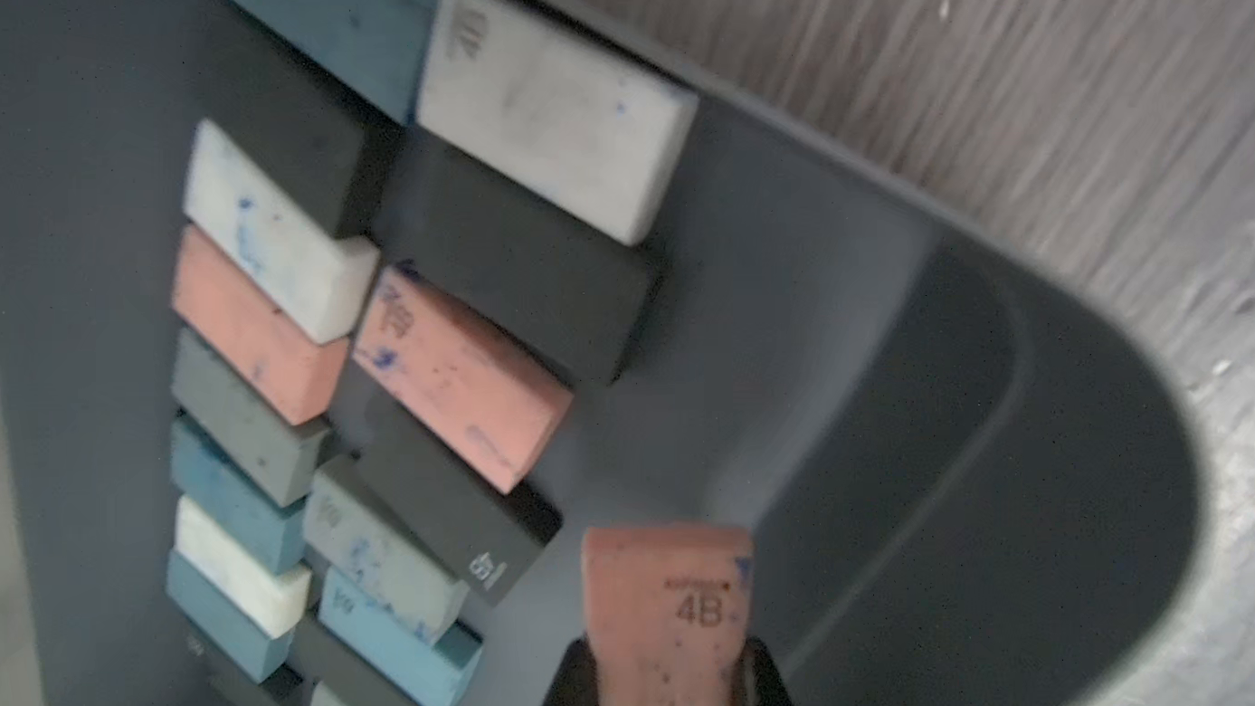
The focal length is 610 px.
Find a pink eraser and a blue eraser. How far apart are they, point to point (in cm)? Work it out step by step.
Pink eraser: pixel (224, 307), depth ~ 14.4 cm
Blue eraser: pixel (429, 669), depth ~ 16.0 cm
Difference across the image ~ 9.8 cm
Depth difference = 16.0 - 14.4 = 1.6 cm
Straight-line distance = sqrt(difference across the image**2 + depth difference**2) = sqrt(9.8**2 + 1.6**2) = 9.9 cm
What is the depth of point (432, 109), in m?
0.107
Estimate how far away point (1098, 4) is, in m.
0.080
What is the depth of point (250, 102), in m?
0.121
